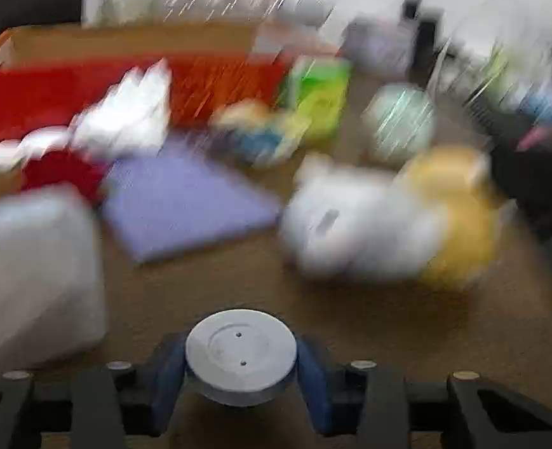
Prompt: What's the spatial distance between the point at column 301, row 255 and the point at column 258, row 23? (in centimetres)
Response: About 43.7 cm.

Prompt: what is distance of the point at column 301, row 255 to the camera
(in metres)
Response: About 0.233 m.

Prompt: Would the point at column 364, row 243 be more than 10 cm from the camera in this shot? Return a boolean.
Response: True

